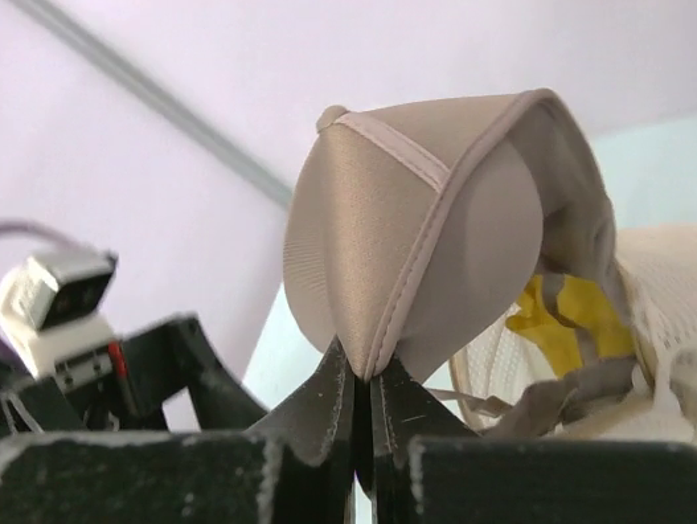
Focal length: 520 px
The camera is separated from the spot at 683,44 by 46.8 cm.
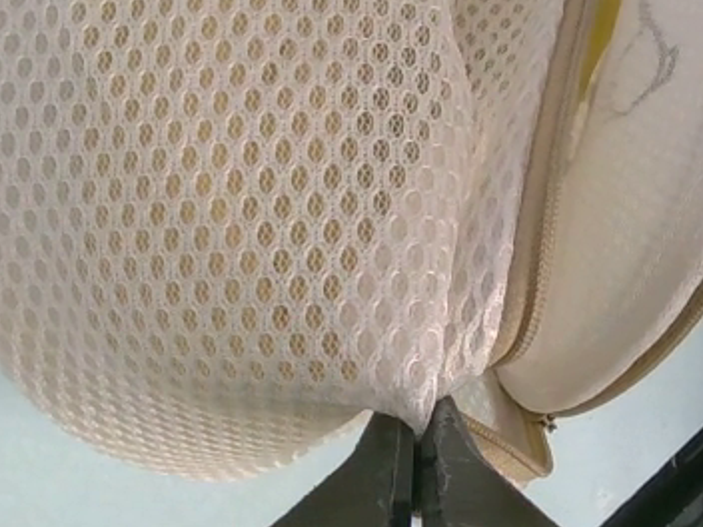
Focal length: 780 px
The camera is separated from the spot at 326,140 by 12.0 cm.
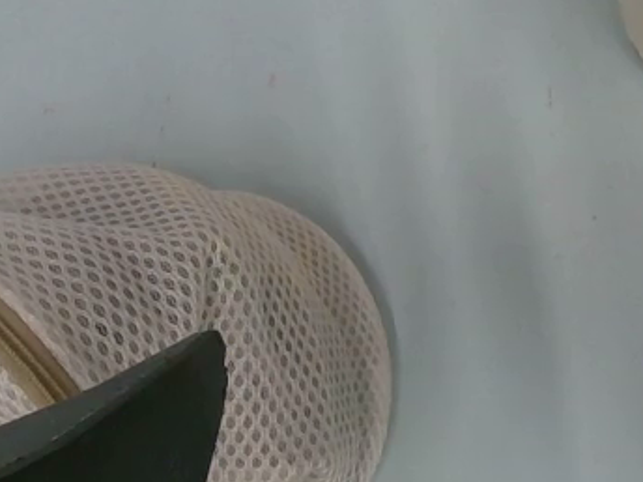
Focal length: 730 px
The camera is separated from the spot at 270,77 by 33.9 cm.
